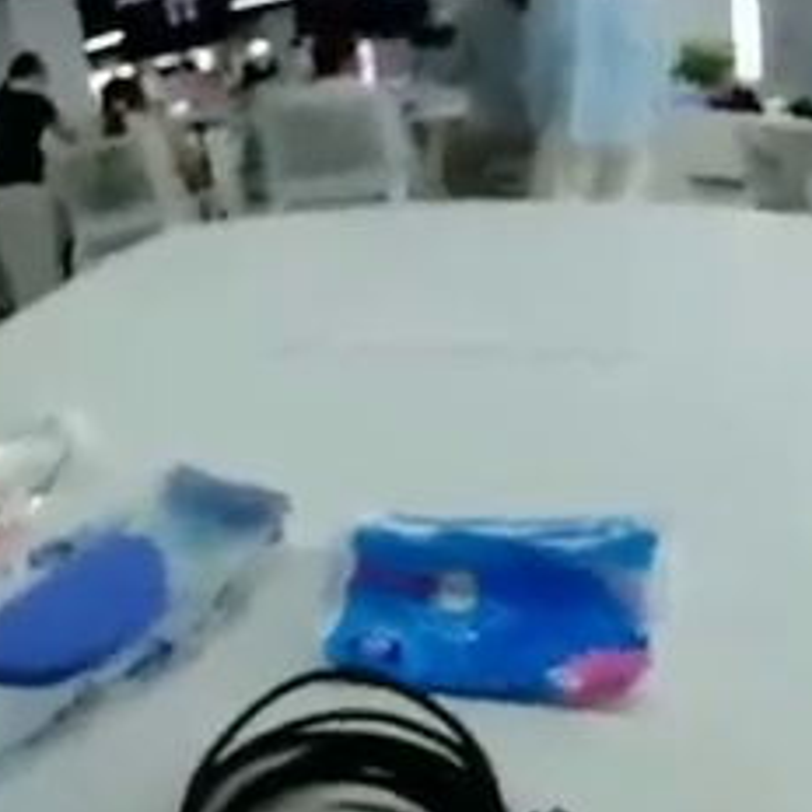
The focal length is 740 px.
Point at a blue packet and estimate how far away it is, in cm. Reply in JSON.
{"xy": [467, 607], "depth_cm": 30.1}
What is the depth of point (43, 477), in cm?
43.7
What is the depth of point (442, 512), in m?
0.374
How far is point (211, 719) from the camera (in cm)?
28.2
